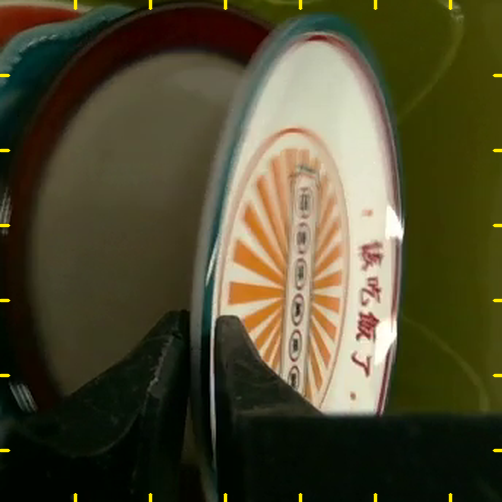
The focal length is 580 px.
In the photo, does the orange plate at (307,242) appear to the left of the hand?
No.

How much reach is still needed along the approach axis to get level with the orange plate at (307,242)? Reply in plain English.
About 55 millimetres.

